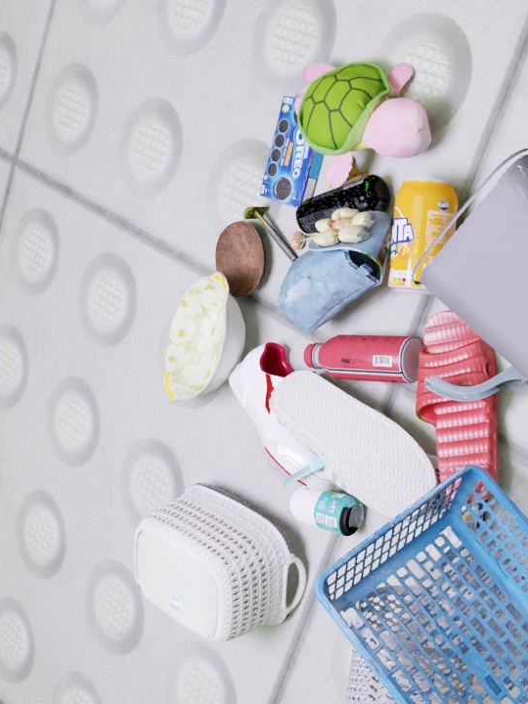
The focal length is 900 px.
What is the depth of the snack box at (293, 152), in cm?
129.6
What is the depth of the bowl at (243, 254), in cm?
136.0
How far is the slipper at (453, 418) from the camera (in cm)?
110.7
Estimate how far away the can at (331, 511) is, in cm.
124.7
